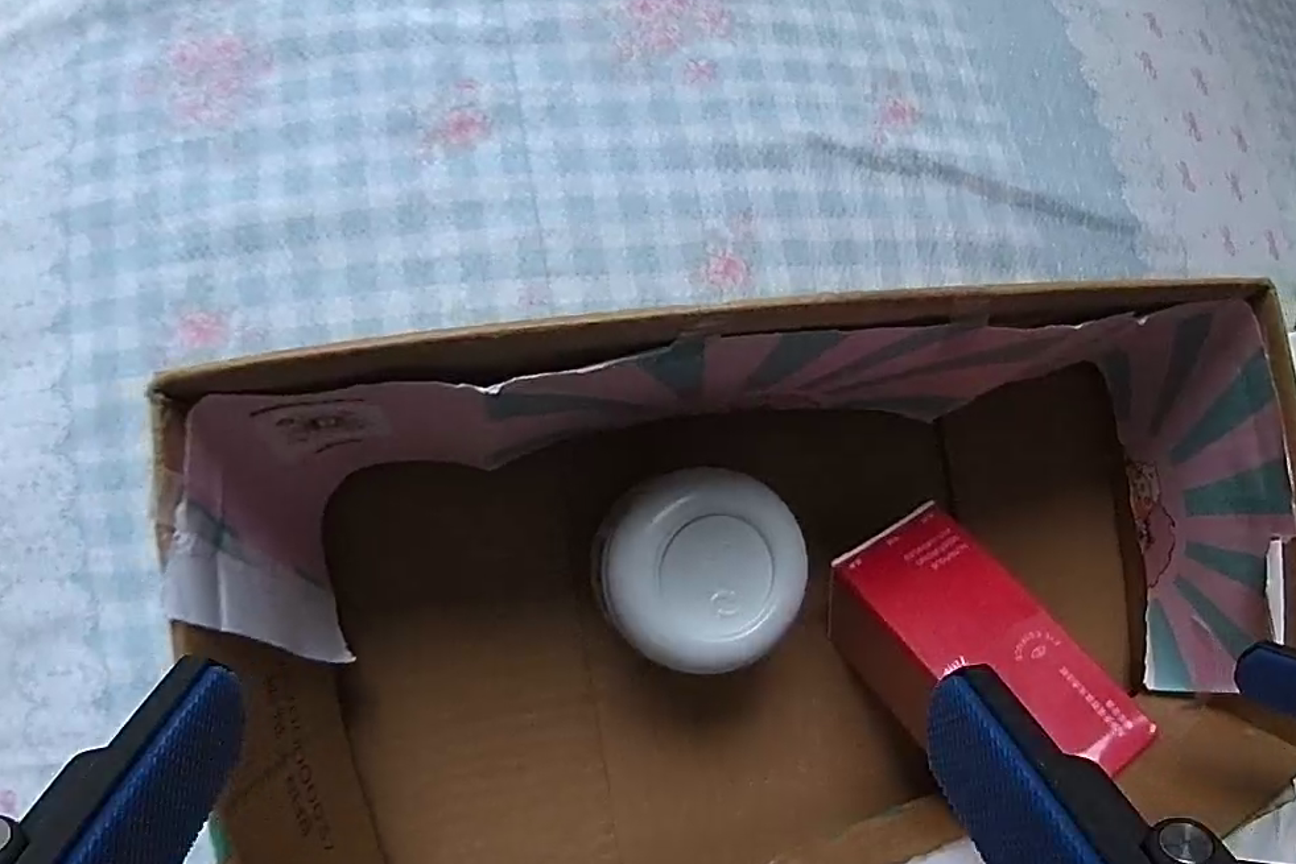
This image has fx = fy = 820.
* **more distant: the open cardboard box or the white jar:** white jar
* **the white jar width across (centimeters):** 5.6
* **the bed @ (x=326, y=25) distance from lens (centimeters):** 25.1
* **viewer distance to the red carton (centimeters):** 20.0
